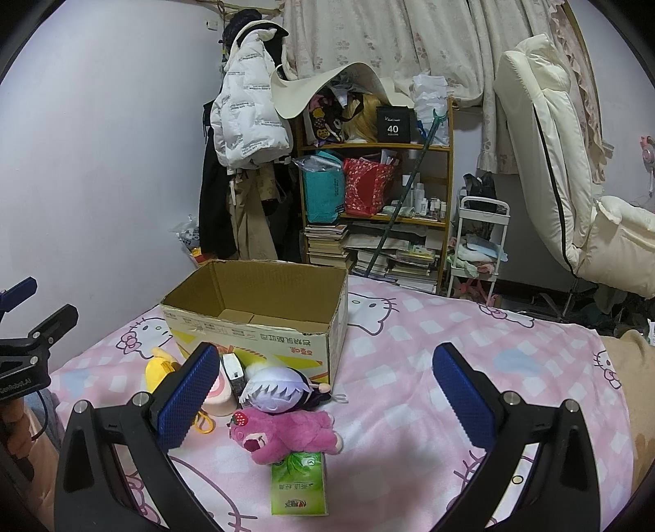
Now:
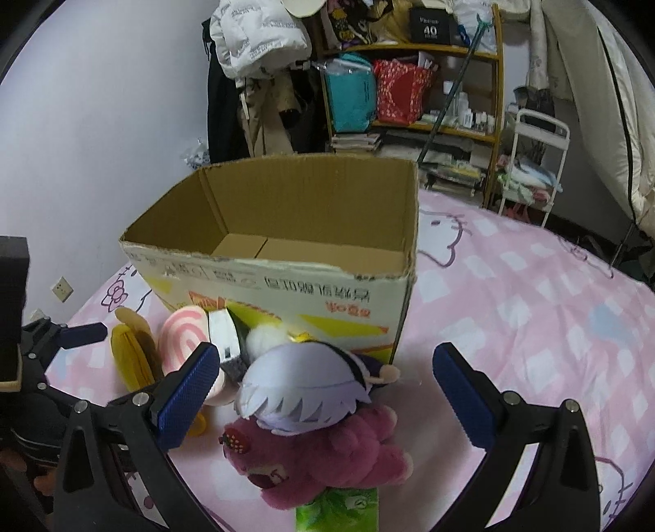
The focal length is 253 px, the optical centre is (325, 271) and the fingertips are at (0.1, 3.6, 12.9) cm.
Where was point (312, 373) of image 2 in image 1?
[281, 376]
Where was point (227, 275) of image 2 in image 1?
[240, 332]
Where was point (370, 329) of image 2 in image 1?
[313, 363]
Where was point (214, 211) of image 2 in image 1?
[217, 293]
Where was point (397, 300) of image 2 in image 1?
[323, 345]
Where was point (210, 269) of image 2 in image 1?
[230, 328]
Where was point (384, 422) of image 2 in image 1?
[325, 418]
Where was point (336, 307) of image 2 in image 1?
[295, 349]
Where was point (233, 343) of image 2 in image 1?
[239, 370]
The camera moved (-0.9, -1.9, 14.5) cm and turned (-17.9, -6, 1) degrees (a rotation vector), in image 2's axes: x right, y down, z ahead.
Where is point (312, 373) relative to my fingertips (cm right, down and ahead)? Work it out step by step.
In image 1: (281, 376)
Lens distortion: too large to triangulate
Estimated depth ≈ 11.0 cm
Right of the camera ≈ -0.6 cm
Down from the camera ≈ 4.7 cm
From the fingertips = (right, down, depth) − fingertips = (-0.6, 4.7, 11.0) − (0.1, 3.6, 12.9) = (-0.7, 1.1, -1.9) cm
Between the fingers? yes
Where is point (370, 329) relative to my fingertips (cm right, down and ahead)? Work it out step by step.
In image 1: (313, 363)
Lens distortion: too large to triangulate
Estimated depth ≈ 14.4 cm
Right of the camera = (x − centre x) × depth / focal length = (370 − 325) × 14.4 / 253 = 2.6 cm
Down from the camera = (y − centre y) × depth / focal length = (329 − 271) × 14.4 / 253 = 3.3 cm
From the fingertips = (right, down, depth) − fingertips = (2.6, 3.3, 14.4) − (0.1, 3.6, 12.9) = (2.5, -0.3, 1.5) cm
Between the fingers? maybe
